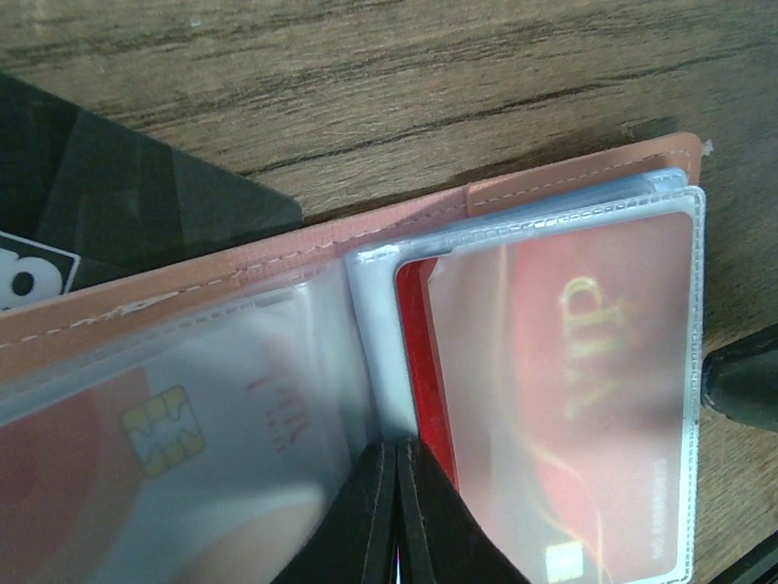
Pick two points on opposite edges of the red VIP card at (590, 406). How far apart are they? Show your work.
True span ≈ 5.3 cm
Edge pixels: (421, 434), (683, 392)
Span in pixels = √((683 − 421)² + (434 − 392)²) = 265 px
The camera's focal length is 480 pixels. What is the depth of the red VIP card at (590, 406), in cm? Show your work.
Depth = focal length × true span / span in pixels = 480 × 5.3 / 265 = 9.6 cm
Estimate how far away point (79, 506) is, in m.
0.067
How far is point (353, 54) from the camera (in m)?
0.076
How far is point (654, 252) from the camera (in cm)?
8.4
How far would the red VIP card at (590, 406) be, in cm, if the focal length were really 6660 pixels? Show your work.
Depth = focal length × true span / span in pixels = 6660 × 5.3 / 265 = 133.2 cm
